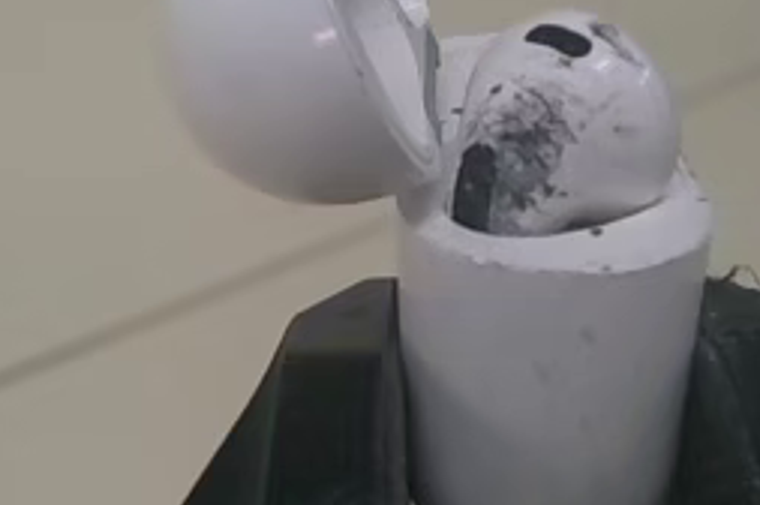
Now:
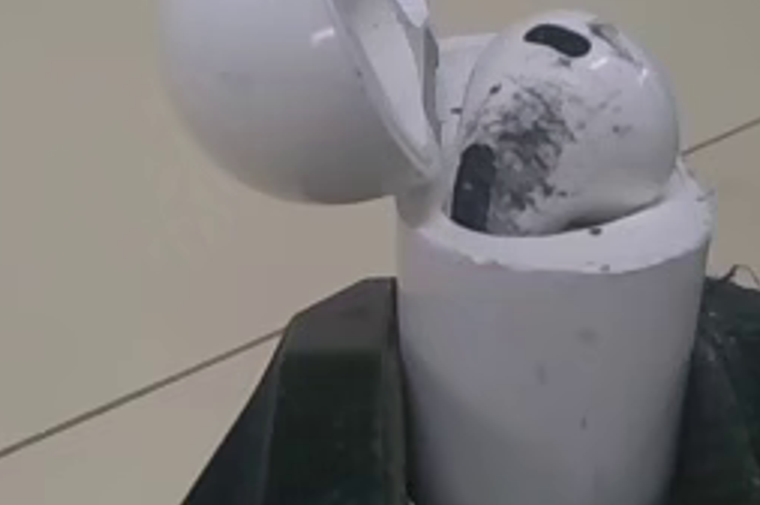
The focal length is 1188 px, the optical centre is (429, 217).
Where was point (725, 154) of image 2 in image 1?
[710, 105]
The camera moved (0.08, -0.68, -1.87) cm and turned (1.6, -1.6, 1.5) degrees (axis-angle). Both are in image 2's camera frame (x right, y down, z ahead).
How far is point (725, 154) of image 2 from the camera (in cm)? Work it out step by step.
In image 1: (710, 105)
Lens distortion: small
Corrected for the turn = (710, 105) rotated by (-1.6, 1.6, -1.5) degrees = (742, 130)
Parallax in y = 130 - 154 = -24 px
Pixels from centre = 130 - 217 = -87 px
Depth = (focal length * move down - pixels from centre * move ahead) / parallax = (1188 * (-0.68) - (-87) * (-1.87)) / (-24) = (-807.84 - 162.69) / (-24) = -970.53 / (-24) = 40.4 cm
